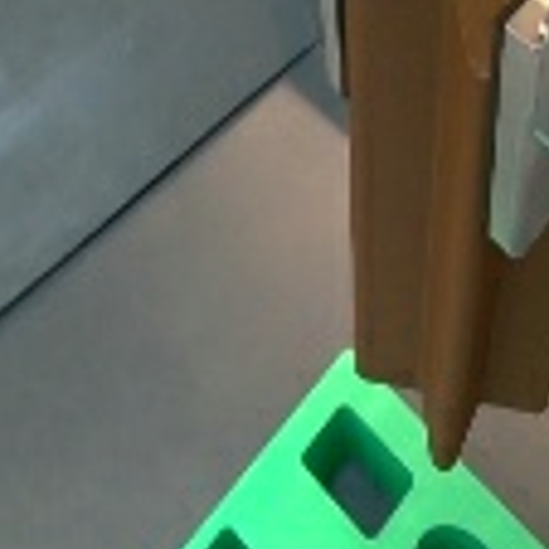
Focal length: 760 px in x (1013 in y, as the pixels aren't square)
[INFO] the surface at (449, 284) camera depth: 15.5 centimetres
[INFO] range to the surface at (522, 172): 12.0 centimetres
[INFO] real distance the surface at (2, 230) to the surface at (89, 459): 13.9 centimetres
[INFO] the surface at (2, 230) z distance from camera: 54.1 centimetres
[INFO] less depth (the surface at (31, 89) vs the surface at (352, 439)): The surface at (352, 439)
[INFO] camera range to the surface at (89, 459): 48.4 centimetres
